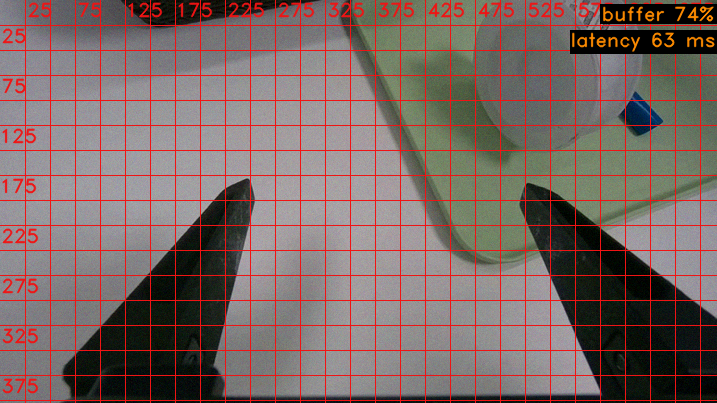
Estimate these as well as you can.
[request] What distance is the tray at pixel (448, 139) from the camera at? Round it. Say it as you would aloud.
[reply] twenty-eight centimetres
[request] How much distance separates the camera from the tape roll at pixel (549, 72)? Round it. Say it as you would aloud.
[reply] twenty-two centimetres
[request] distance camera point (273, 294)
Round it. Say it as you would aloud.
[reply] twenty-three centimetres
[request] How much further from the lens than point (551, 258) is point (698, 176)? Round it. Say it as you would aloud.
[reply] nineteen centimetres
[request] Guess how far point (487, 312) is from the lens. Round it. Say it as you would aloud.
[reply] twenty-four centimetres
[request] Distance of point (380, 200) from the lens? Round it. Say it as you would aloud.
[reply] twenty-six centimetres
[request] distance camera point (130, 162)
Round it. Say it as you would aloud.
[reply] twenty-five centimetres
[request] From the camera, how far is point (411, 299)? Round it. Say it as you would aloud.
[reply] twenty-three centimetres
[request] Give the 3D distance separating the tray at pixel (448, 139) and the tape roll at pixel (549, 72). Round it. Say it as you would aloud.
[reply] eight centimetres
